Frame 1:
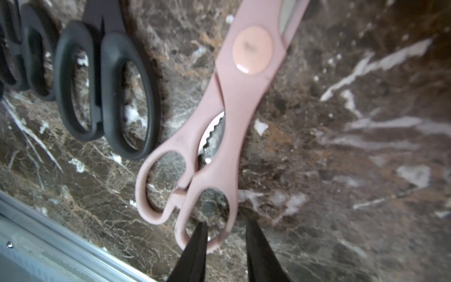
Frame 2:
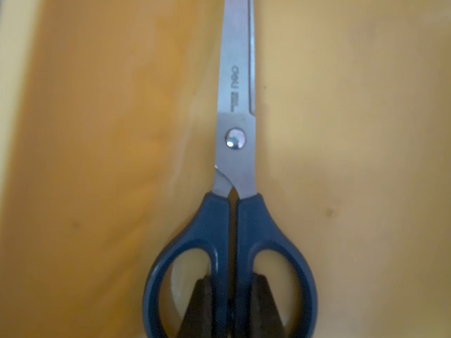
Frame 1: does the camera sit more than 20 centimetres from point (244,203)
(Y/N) N
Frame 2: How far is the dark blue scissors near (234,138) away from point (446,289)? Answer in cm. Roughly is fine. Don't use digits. Ten centimetres
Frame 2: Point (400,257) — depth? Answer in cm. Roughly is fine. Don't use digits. Ten centimetres
